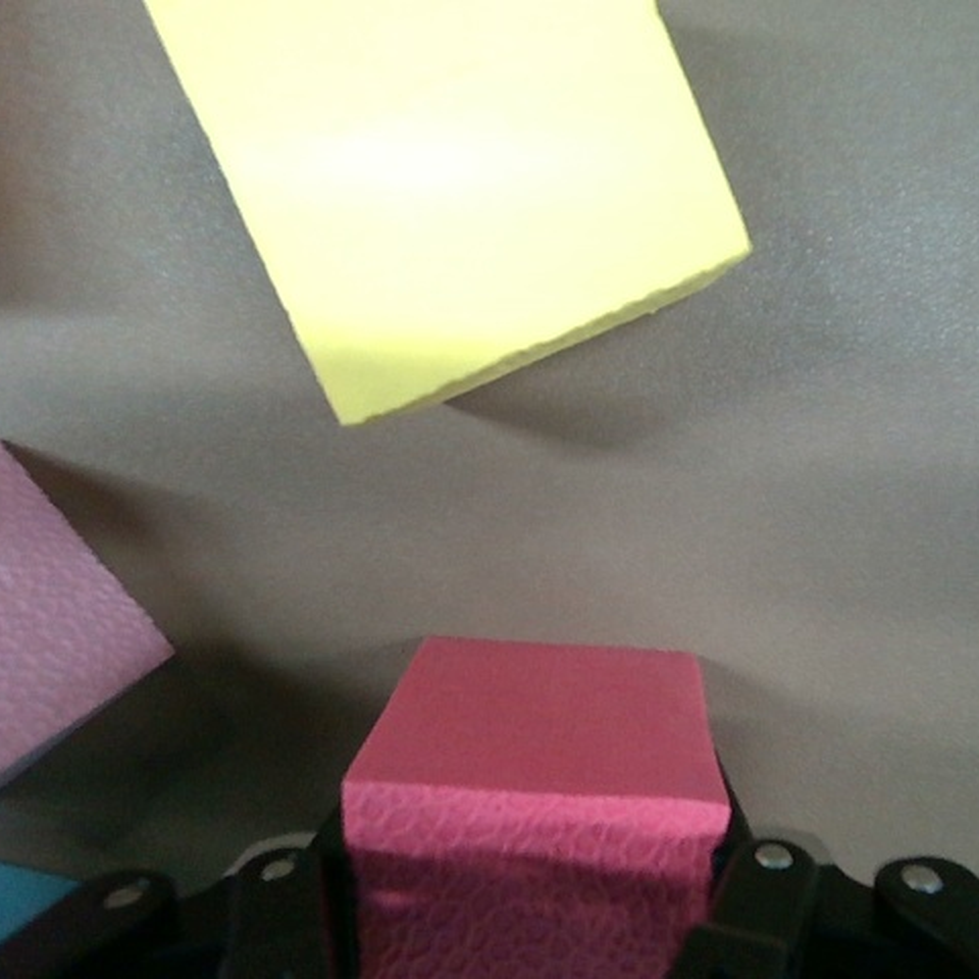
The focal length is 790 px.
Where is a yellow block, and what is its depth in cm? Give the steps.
Position in the image: (474, 182)
Edges: (246, 221), (668, 40)
Size in the image = sqrt((668 - 246)**2 + (221 - 40)**2) = 459 px
Physical size ~ 5.8 cm
Depth = focal length * physical size / size in the image = 790 * 5.8 / 459 = 10.0 cm
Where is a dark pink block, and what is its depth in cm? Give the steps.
Position in the image: (537, 806)
Edges: (343, 808), (729, 808)
Size in the image = 729 - 343 = 386 px
Physical size ~ 5.5 cm
Depth = focal length * physical size / size in the image = 790 * 5.5 / 386 = 11.3 cm
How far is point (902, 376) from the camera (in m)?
0.160
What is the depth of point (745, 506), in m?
0.165
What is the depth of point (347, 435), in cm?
16.5
